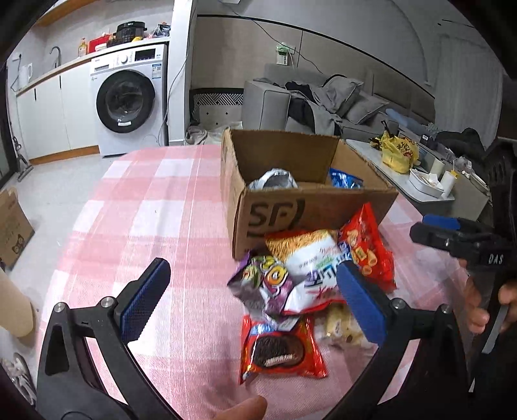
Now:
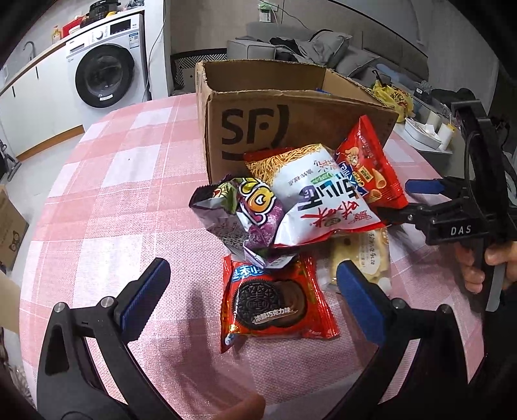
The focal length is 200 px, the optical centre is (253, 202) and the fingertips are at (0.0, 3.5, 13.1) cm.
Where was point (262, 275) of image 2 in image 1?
[273, 332]
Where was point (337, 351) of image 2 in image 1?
[326, 386]
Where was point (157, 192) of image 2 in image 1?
[184, 250]
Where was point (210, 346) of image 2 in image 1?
[230, 379]
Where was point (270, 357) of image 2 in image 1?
[273, 389]
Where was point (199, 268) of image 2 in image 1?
[222, 320]
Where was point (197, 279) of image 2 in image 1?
[221, 329]
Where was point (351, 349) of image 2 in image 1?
[336, 385]
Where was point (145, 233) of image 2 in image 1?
[175, 287]
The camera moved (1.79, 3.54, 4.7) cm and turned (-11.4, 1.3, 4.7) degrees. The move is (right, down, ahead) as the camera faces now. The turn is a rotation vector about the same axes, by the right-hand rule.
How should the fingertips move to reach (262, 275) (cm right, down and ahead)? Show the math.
Match in image 1: (273, 332)
Lens distortion: too large to triangulate
Estimated depth ≈ 13.0 cm
Right of the camera ≈ 0.6 cm
Down from the camera ≈ 4.9 cm
Offset = (right, down, depth) - fingertips = (0.6, 4.9, 13.0) - (0.0, 3.5, 13.1) = (0.6, 1.4, -0.1) cm
If I closed now, would that point be between the fingertips? maybe
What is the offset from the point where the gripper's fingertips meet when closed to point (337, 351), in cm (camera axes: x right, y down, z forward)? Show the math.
Match in image 1: (326, 386)
Lens distortion: too large to triangulate
Estimated depth ≈ 11.7 cm
Right of the camera ≈ 6.9 cm
Down from the camera ≈ 12.0 cm
Offset = (right, down, depth) - fingertips = (6.9, 12.0, 11.7) - (0.0, 3.5, 13.1) = (6.9, 8.5, -1.4) cm
If I closed now, would that point be between the fingertips? no
